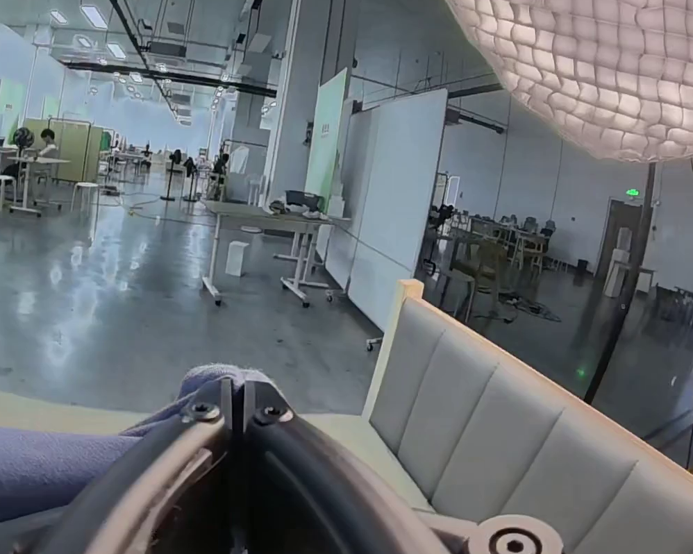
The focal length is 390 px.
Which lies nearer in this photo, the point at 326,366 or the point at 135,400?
the point at 135,400

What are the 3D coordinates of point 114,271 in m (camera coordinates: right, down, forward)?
(-1.973, -0.007, 2.991)

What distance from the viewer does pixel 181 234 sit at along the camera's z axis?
471.0cm

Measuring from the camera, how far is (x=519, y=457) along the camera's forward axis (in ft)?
1.959

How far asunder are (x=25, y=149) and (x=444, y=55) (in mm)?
7893

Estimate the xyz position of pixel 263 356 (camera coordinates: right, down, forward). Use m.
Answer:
(-0.476, 0.479, 2.295)

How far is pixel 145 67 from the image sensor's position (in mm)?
5692

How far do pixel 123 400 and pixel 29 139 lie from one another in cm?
520.9

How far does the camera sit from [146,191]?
6149 mm

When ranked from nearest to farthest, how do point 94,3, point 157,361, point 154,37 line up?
point 157,361, point 94,3, point 154,37

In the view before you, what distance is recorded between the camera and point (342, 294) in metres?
3.837

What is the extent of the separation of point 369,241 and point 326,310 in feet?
2.234

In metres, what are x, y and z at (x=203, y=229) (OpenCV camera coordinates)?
(-1.982, -0.646, 5.198)

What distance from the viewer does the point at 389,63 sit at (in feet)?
22.369

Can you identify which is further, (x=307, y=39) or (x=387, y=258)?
(x=307, y=39)

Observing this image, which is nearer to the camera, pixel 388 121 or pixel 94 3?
pixel 388 121

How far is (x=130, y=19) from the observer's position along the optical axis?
5.549 m

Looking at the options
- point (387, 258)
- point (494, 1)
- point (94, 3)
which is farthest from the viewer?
point (94, 3)

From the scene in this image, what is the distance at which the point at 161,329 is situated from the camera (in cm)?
226.9

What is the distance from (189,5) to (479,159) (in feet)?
22.917

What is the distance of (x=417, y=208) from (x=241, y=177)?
188.67 inches

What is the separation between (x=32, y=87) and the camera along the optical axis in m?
4.772

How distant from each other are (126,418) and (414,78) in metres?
7.942
